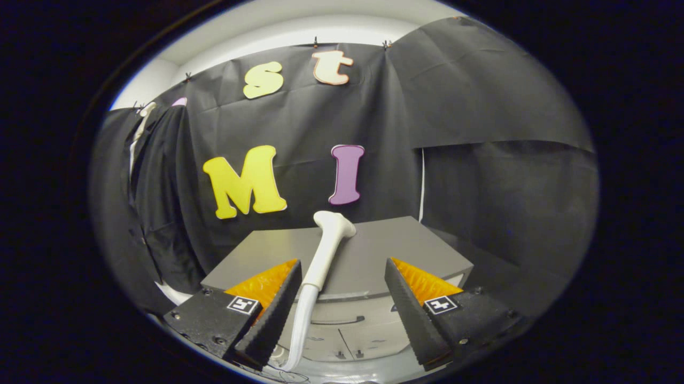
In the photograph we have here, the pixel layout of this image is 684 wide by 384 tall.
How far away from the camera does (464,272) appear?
218 millimetres

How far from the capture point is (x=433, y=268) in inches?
9.54

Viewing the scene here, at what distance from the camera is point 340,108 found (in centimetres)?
63.9

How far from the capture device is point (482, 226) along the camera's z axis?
0.432m

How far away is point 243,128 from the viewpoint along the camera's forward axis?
0.580 m

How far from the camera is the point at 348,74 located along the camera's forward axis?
1.925ft

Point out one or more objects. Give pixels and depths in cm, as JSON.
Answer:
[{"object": "garment steamer", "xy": [327, 251], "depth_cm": 28.4}, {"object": "grey cabinet", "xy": [395, 251], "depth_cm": 32.1}]

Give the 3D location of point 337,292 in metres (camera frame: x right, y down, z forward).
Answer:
(-0.014, 0.168, 0.218)

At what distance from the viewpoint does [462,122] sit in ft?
1.321

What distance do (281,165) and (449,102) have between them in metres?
0.687

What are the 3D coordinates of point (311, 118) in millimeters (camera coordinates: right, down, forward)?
(-145, -359, 625)

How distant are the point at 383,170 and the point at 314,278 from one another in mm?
624

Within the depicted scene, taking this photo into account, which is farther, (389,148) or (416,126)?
(389,148)

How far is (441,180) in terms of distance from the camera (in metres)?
0.606

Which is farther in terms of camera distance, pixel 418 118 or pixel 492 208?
pixel 418 118

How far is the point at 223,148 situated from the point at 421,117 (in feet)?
2.738

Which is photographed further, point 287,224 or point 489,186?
point 287,224

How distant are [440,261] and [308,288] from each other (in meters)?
0.229
